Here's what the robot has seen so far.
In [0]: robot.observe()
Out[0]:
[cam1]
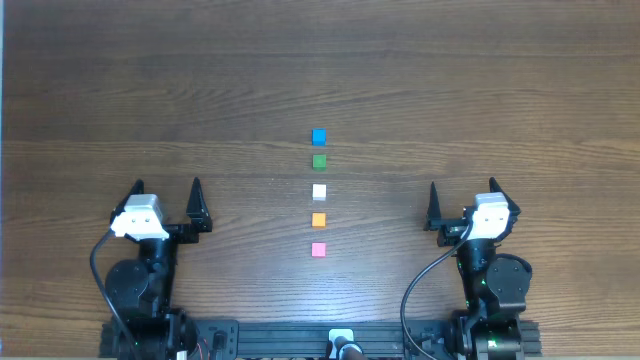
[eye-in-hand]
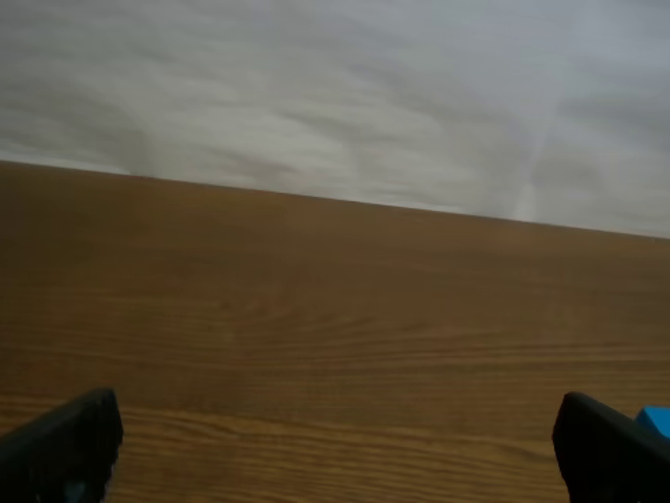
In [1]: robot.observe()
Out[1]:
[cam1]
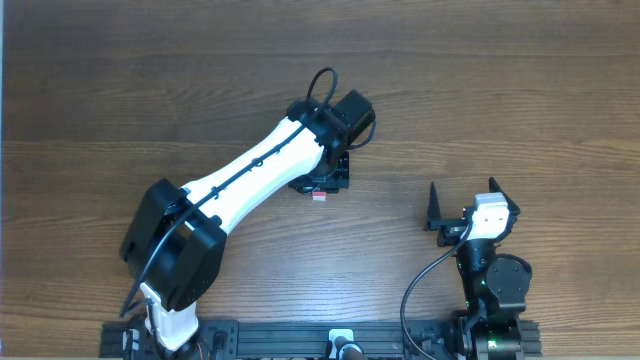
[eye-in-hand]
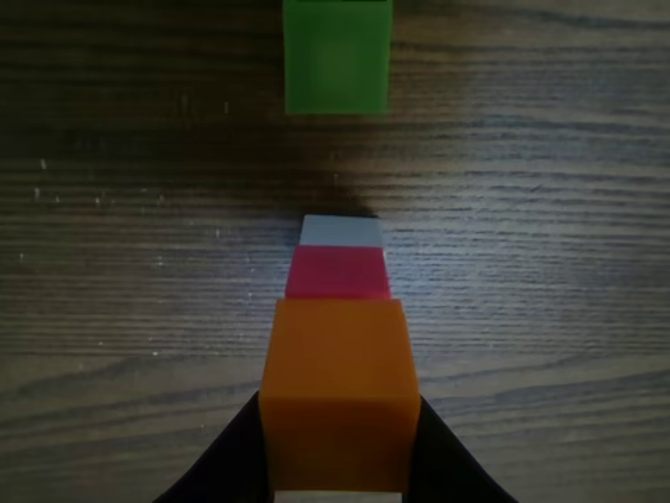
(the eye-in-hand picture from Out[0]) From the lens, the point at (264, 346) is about 0.37 m away.
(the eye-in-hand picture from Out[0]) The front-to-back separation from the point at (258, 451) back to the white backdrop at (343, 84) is 0.29 m.
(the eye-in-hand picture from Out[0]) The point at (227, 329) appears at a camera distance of 0.38 m.
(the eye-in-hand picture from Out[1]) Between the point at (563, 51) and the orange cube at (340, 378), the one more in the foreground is the orange cube at (340, 378).
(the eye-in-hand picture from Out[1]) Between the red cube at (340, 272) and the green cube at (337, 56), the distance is 0.05 m.
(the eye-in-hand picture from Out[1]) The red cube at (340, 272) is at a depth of 0.11 m.
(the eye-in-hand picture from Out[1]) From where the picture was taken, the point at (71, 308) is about 0.17 m away.
